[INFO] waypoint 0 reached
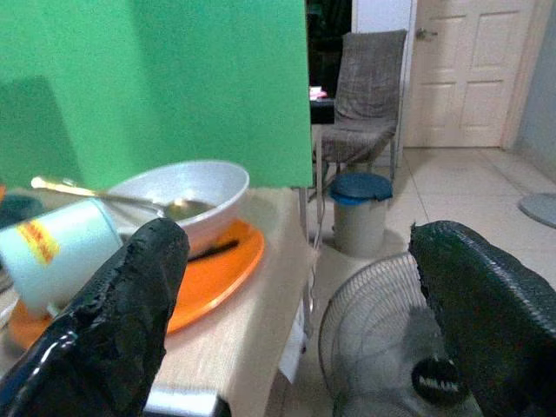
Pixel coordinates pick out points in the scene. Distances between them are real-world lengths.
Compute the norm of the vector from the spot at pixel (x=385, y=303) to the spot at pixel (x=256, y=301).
Just about 0.451 meters.
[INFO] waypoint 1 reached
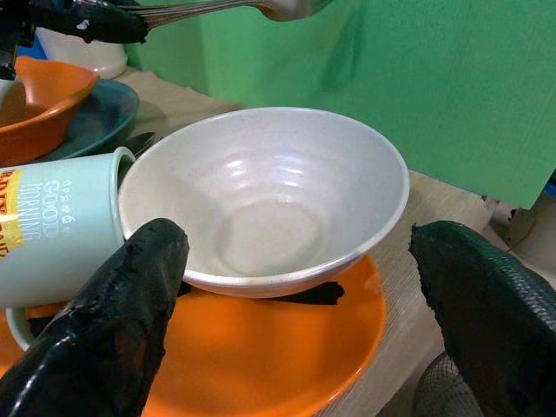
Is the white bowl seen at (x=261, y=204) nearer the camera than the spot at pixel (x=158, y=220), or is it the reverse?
The spot at pixel (x=158, y=220) is closest.
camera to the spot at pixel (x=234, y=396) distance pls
The camera is 0.158 meters from the spot at pixel (x=234, y=396).
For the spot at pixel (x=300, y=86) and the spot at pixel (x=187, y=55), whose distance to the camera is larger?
Probably the spot at pixel (x=187, y=55).
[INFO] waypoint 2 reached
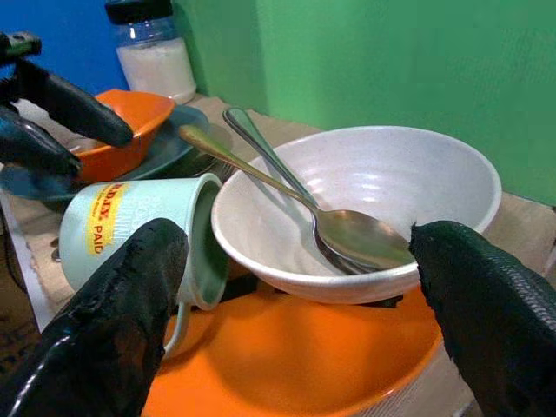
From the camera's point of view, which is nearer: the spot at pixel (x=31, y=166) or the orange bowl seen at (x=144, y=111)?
Should be the spot at pixel (x=31, y=166).
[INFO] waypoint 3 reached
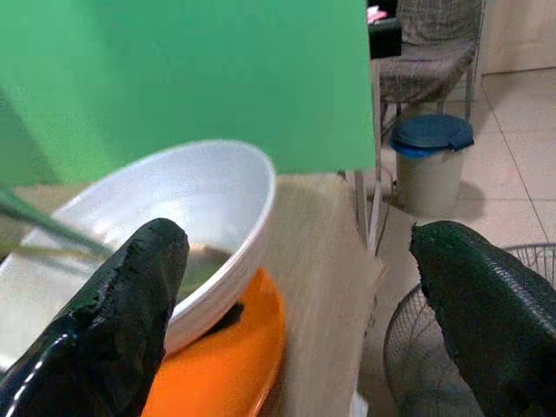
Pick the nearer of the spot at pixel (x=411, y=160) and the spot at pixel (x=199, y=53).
The spot at pixel (x=199, y=53), it seems.
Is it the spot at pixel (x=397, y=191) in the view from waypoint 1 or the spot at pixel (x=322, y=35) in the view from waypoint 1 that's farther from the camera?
the spot at pixel (x=322, y=35) in the view from waypoint 1
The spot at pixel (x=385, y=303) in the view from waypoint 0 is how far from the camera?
Estimated at 0.674 meters.
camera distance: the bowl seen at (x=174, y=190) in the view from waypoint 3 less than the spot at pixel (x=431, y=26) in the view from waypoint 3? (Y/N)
Y
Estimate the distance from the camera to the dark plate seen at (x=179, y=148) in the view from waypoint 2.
It's 0.360 meters away.
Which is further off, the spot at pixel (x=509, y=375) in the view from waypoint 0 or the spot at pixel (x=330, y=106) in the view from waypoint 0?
The spot at pixel (x=330, y=106) in the view from waypoint 0 is further.
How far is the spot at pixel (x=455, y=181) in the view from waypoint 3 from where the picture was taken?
Its depth is about 1.078 meters.
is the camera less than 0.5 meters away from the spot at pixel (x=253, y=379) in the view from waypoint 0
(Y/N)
Y
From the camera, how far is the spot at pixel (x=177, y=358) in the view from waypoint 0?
The camera is 0.249 meters from the spot at pixel (x=177, y=358) in the view from waypoint 0.
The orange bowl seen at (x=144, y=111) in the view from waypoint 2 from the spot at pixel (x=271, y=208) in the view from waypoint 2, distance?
They're about 0.252 meters apart.
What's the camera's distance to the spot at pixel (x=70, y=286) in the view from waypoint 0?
Estimated at 0.266 meters.
